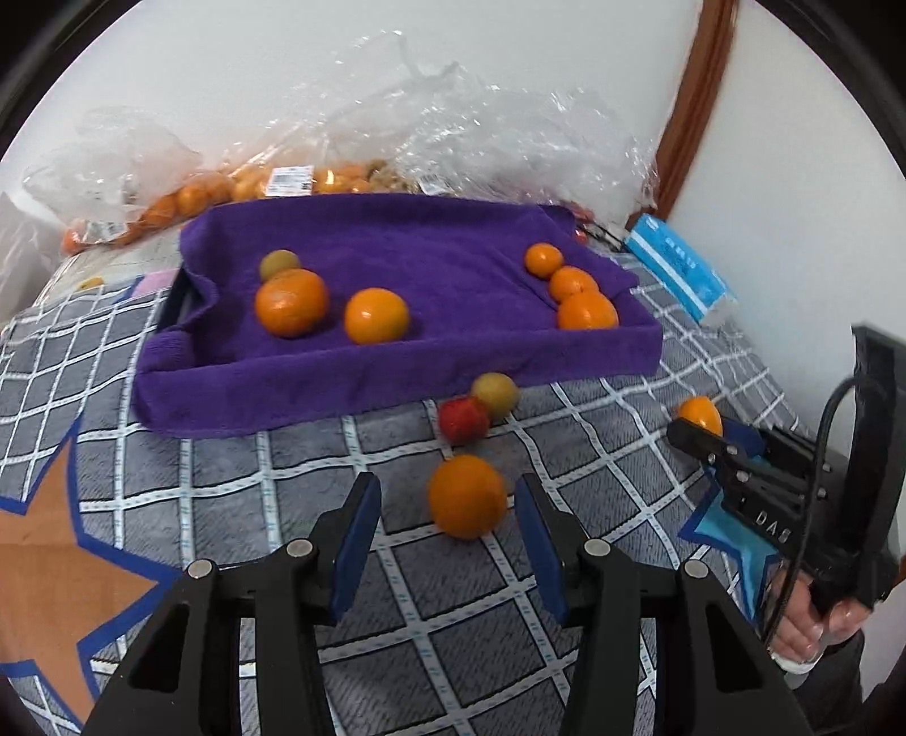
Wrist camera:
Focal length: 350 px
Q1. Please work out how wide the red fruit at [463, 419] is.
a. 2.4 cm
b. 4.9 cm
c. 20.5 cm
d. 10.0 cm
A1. a

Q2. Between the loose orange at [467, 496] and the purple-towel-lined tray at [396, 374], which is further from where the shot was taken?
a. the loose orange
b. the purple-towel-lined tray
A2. b

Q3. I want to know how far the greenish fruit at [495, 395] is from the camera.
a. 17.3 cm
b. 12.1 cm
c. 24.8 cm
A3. a

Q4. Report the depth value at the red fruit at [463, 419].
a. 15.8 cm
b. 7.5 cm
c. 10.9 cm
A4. a

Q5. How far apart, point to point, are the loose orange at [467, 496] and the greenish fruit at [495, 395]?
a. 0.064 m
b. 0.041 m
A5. a

